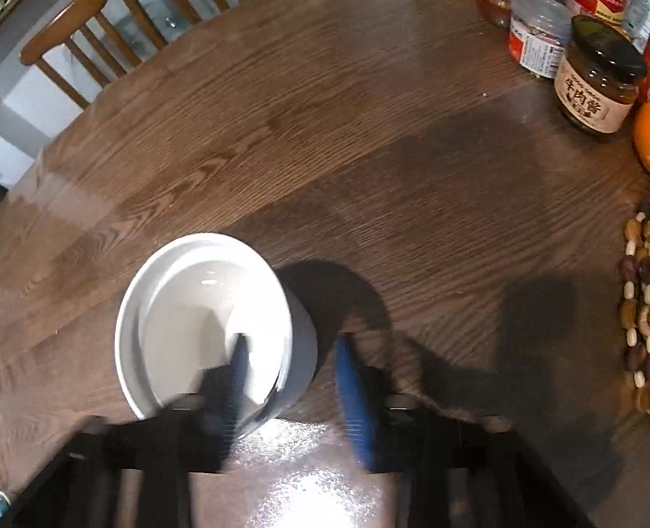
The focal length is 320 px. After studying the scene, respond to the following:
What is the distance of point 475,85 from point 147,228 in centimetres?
25.4

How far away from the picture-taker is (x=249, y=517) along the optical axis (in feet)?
0.427

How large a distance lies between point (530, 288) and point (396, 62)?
0.179 meters

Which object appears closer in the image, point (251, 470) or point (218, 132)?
point (251, 470)

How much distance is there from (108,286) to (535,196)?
0.948 ft

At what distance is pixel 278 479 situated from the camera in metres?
0.135

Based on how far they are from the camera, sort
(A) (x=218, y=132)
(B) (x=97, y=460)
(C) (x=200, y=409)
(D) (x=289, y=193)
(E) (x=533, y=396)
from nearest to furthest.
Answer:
(B) (x=97, y=460)
(C) (x=200, y=409)
(E) (x=533, y=396)
(D) (x=289, y=193)
(A) (x=218, y=132)

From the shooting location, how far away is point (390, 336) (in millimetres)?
147

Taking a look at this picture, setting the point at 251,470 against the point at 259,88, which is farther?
the point at 259,88

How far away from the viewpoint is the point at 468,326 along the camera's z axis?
5.50 inches

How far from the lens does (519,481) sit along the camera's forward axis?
5.2cm

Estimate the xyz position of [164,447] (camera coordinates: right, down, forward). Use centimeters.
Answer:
(-3.5, 4.2, 5.8)

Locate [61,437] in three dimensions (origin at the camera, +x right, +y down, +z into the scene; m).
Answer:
(-0.214, 0.149, 0.170)

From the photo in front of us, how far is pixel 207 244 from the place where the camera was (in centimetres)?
11.8

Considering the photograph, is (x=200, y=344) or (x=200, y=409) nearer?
(x=200, y=409)

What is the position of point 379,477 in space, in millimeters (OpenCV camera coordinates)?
(28, 101, 126)

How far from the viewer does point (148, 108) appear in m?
0.259

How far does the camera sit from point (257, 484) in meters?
0.136

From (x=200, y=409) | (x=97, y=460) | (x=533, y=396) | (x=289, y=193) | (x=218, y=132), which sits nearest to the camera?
(x=97, y=460)

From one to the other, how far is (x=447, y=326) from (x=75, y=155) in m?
0.411

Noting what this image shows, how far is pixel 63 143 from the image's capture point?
0.304m

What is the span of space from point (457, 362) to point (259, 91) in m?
0.229

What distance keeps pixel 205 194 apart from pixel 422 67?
0.590ft
